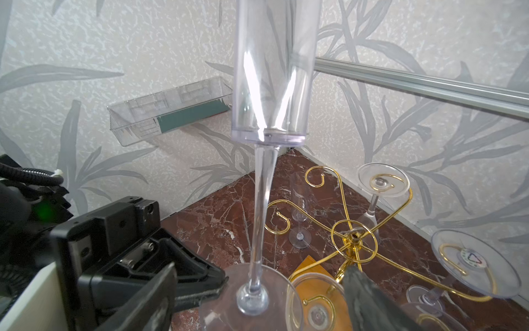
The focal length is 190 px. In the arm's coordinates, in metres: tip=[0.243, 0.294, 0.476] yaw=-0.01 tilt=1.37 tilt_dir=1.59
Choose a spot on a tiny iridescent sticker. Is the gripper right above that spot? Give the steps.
Tiny iridescent sticker: pixel (471, 256)
Where the gripper would land: (265, 306)
Gap right in the image ≈ 0.225 m
Gap up in the image ≈ 0.058 m
Image right, in the arm's axes = (cos(yaw), sin(yaw)) = (cos(-0.01), sin(-0.01)) = (1.000, -0.010)
Image up, in the arm's axes = (-sin(yaw), cos(yaw)) = (0.010, 1.000)
Move = gap right × image right + gap up × image up = 0.225 × (1.000, -0.010) + 0.058 × (0.010, 1.000) = (0.226, 0.056) m
New position = tip + move = (0.243, 0.294) + (0.226, 0.056) = (0.469, 0.350) m
Length of the move = √(0.226² + 0.056²) = 0.233 m
Lined up (within 0.02 m)? 0.233 ≥ 0.02, so no
